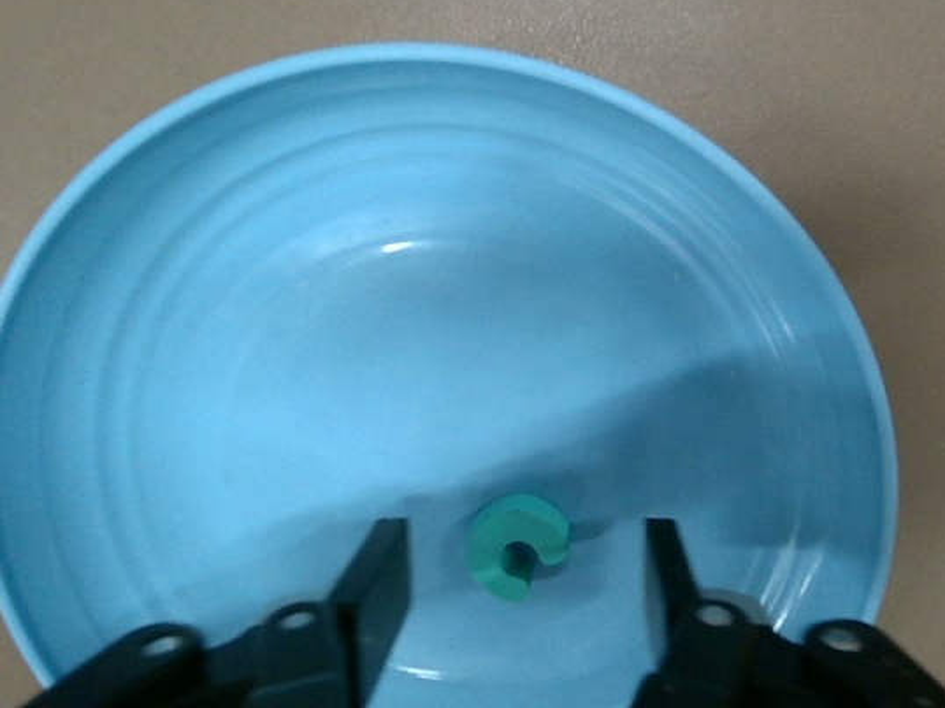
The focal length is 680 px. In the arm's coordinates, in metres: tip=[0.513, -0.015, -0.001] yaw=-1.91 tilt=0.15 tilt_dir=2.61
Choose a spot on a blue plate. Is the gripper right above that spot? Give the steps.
Blue plate: at (364, 285)
Spot straight below the gripper: (524, 551)
Error right in the picture ≈ -0.035 m
Error up in the picture ≈ 0.065 m
Picture right, in the arm's axes = (cos(yaw), sin(yaw)) = (cos(-1.91), sin(-1.91)) = (-0.333, -0.943)
Picture up, in the arm's axes = (-sin(yaw), cos(yaw)) = (0.943, -0.333)
Move = error right × picture right + error up × picture up = -0.035 × (-0.333, -0.943) + 0.065 × (0.943, -0.333) = (0.073, 0.011) m
Target = tip + move = (0.513, -0.015) + (0.073, 0.011) = (0.586, -0.004) m
Length of the move = √(0.073² + 0.011²) = 0.074 m
Lined up (within 0.02 m)? 0.074 ≥ 0.02, so no
